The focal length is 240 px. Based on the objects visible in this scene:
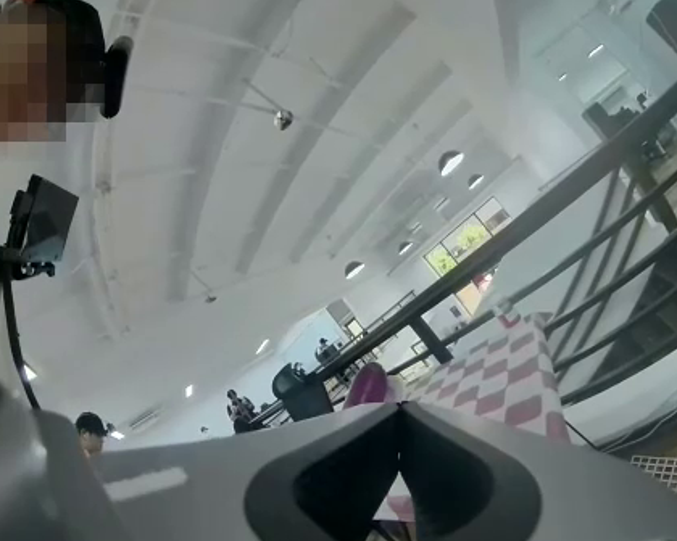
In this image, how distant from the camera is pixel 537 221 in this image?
0.642 m

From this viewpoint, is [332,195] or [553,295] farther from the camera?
[332,195]

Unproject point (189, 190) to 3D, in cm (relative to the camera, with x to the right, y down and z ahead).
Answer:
(-206.4, -107.5, 320.8)

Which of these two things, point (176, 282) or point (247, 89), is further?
point (176, 282)

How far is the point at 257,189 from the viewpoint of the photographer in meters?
3.919

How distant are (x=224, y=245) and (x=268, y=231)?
33.22 inches

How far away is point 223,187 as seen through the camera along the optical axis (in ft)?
11.373

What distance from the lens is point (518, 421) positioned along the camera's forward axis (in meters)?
0.339

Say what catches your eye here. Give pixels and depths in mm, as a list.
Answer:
- cloth [508,366]: 522 mm
- eggplant [366,385]: 309 mm

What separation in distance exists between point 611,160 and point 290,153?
3.957 meters

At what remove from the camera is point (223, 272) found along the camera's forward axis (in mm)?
4955

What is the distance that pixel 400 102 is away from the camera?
365.0 centimetres

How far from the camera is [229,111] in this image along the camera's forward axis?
2.542 metres

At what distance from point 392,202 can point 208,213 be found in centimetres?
371.4

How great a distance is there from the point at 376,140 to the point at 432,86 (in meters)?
1.414

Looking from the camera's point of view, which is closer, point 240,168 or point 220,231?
point 240,168

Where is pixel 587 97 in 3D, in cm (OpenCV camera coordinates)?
(288.7, -231.3, 167.4)

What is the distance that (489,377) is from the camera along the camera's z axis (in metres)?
0.553
